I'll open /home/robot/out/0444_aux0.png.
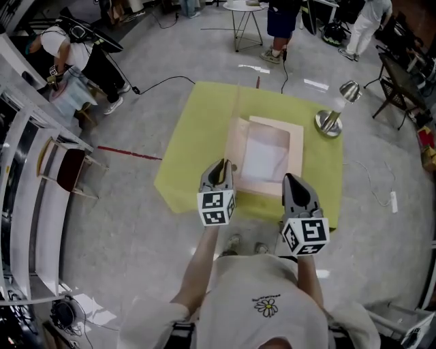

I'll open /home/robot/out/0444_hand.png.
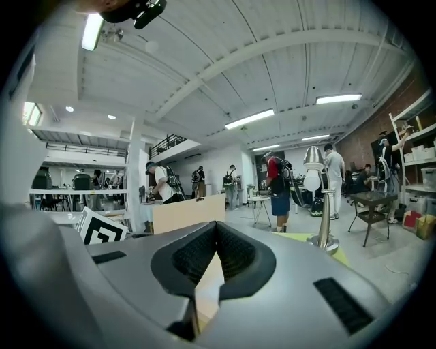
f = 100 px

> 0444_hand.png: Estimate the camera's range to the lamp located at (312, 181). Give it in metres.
0.23
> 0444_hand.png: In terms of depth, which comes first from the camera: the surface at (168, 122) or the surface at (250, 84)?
surface at (250, 84)
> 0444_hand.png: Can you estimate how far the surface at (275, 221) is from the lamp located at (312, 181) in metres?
2.48
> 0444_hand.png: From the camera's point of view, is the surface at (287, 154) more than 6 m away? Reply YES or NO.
NO.
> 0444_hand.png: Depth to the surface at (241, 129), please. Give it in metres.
2.72
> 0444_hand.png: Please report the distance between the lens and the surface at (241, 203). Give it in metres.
4.11
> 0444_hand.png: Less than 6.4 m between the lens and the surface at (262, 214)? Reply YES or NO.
YES.
